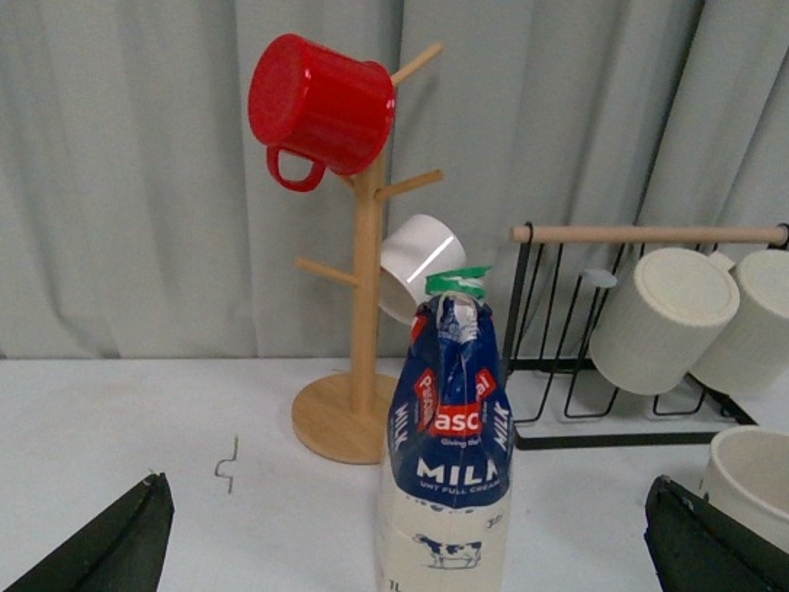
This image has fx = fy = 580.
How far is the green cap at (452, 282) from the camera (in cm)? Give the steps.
True size ~ 2.8 cm
Opposite edges: (426, 282), (483, 282)
Apparent size = 483 - 426 = 57 px
Distance = focal length * true size / apparent size = 580 * 2.8 / 57 = 28.5 cm
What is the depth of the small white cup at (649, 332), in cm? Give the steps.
True size ~ 11.6 cm
Opposite edges: (610, 380), (710, 259)
Apparent size = sqrt((710 - 610)**2 + (380 - 259)**2) = 157 px
Distance = focal length * true size / apparent size = 580 * 11.6 / 157 = 42.9 cm
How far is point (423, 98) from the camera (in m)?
0.45
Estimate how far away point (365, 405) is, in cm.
51.2
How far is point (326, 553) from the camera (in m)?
0.41
